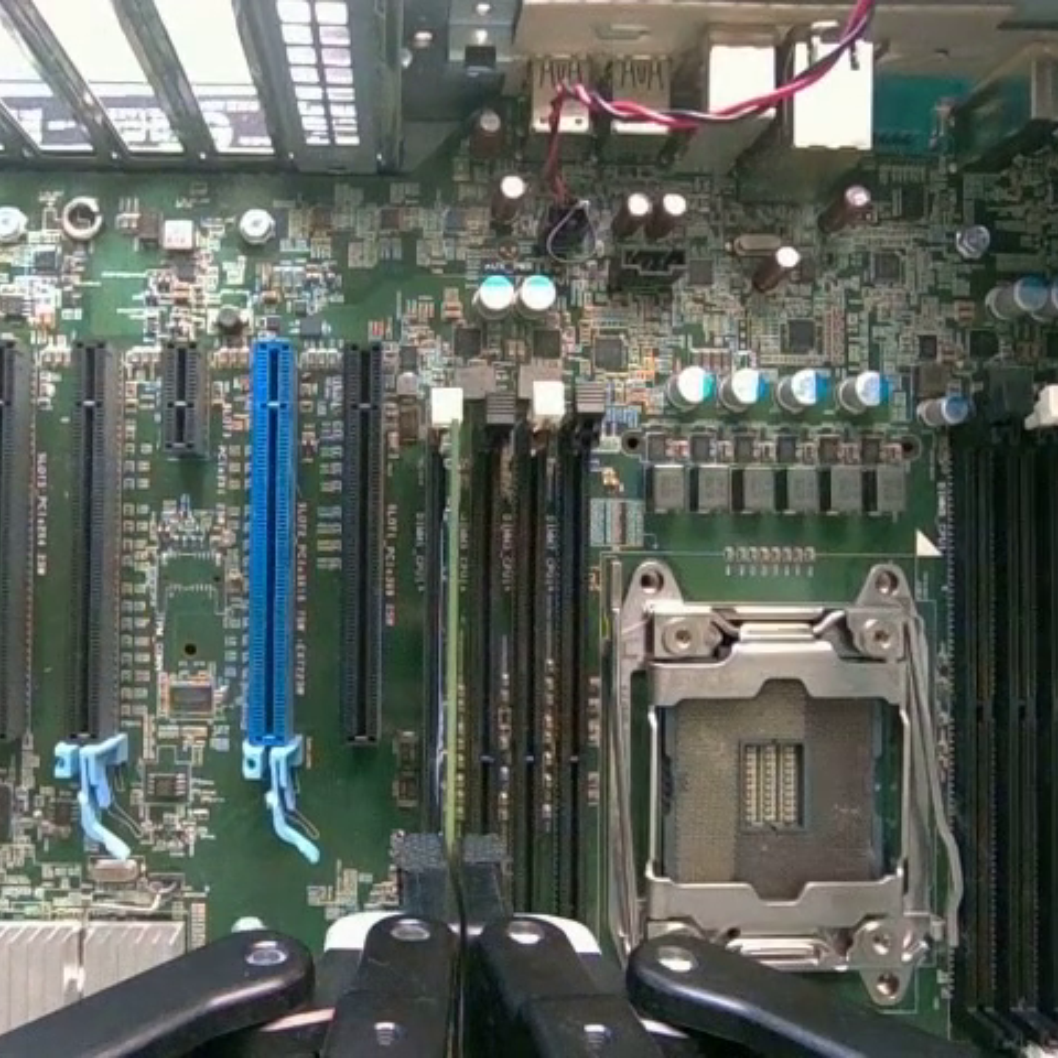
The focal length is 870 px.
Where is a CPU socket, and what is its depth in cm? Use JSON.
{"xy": [772, 770], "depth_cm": 20.3}
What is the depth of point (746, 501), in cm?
20.2
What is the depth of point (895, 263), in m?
0.209
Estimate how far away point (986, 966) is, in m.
0.202
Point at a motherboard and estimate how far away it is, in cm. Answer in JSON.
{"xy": [331, 519], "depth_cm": 20.5}
